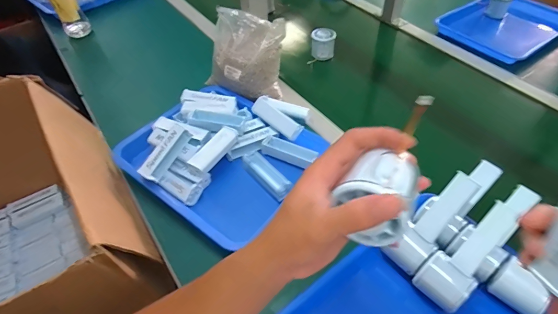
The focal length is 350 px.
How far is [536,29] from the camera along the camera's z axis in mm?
976

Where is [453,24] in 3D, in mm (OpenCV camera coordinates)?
(519, -394, 1023)

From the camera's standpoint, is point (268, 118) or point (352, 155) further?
point (268, 118)

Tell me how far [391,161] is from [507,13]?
1.01 metres

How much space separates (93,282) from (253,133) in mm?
340

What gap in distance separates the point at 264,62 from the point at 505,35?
2.581 feet

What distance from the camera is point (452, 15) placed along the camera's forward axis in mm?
1017

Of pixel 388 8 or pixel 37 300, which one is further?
pixel 388 8

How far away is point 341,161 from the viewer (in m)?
0.28

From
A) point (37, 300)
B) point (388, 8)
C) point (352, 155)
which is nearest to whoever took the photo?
point (352, 155)

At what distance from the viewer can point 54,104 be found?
22.42 inches

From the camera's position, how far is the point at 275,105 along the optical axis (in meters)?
0.68

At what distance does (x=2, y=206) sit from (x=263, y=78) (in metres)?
0.62

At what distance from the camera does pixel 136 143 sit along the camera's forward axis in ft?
2.14

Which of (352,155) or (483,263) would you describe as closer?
(352,155)

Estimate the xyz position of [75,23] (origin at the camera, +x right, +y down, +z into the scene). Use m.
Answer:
(-0.549, -0.360, 0.964)

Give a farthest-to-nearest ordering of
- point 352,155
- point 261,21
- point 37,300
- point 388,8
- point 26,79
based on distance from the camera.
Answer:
point 388,8, point 261,21, point 26,79, point 37,300, point 352,155

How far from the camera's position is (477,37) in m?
1.04

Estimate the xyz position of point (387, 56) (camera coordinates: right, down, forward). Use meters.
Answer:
(0.340, -0.312, 1.079)

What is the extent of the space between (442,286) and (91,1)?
3.933 ft

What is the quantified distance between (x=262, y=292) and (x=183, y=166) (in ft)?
1.14

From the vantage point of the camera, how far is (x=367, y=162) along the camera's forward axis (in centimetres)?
26.6

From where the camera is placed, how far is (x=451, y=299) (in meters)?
0.42
